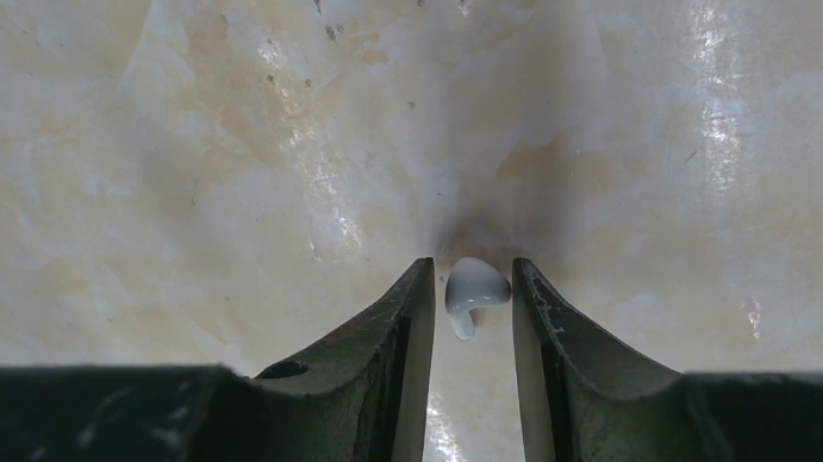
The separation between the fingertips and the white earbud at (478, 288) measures 6 mm.
